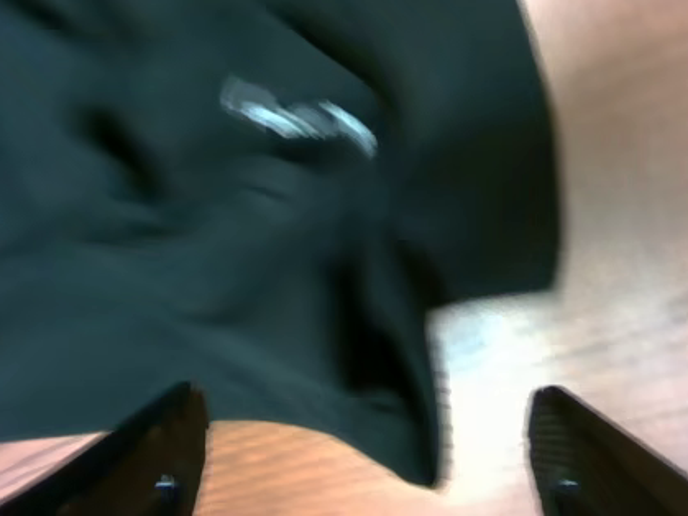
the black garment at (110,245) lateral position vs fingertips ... Left 11.8 centimetres.
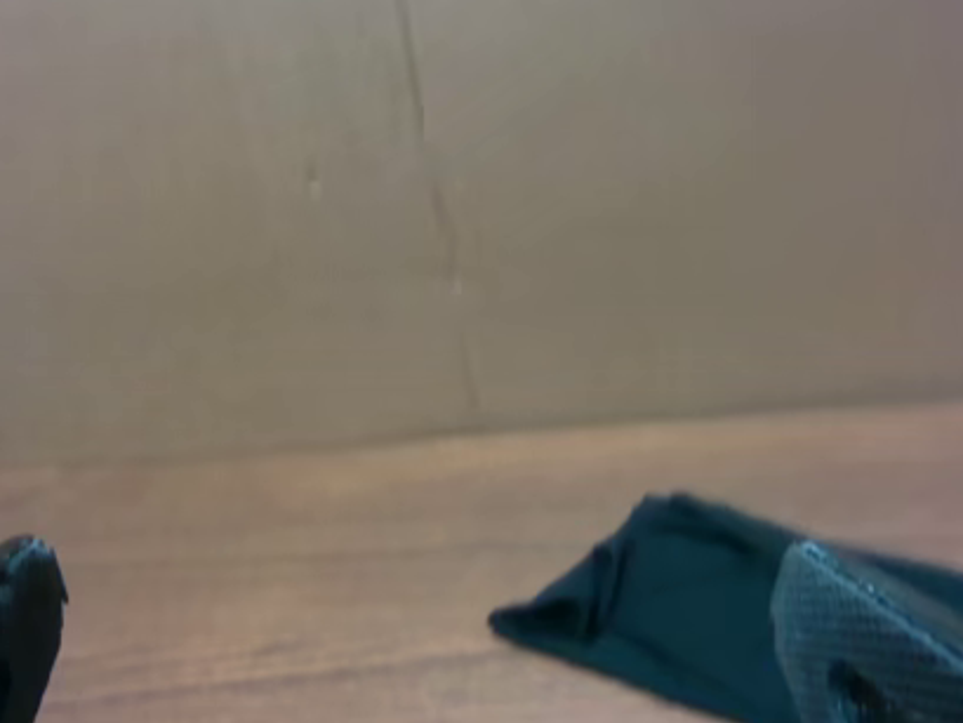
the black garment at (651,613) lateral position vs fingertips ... Right 13.0 centimetres.
